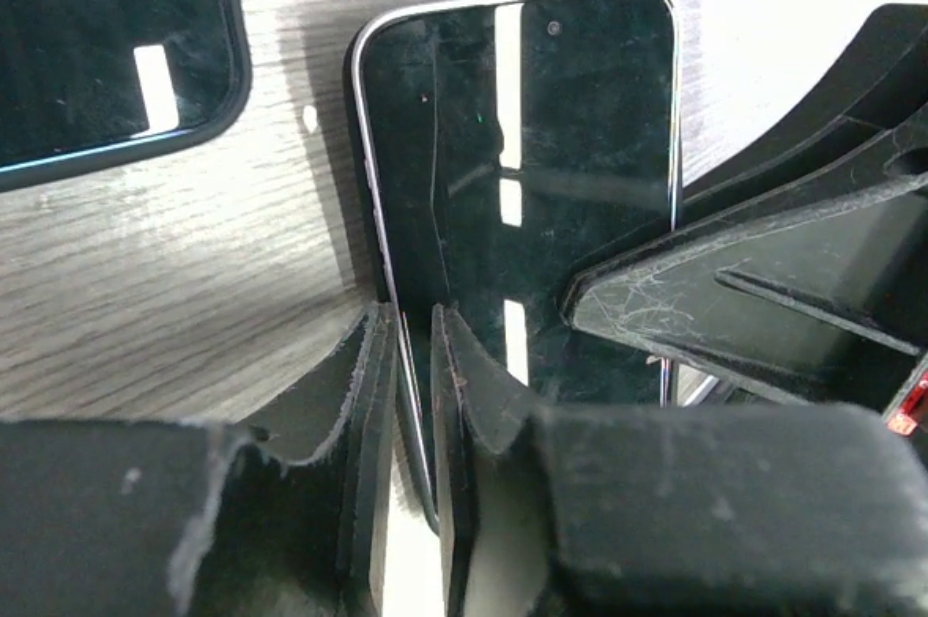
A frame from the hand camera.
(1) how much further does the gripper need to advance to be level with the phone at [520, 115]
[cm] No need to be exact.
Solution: 3 centimeters.
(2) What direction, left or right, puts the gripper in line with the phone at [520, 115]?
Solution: Right.
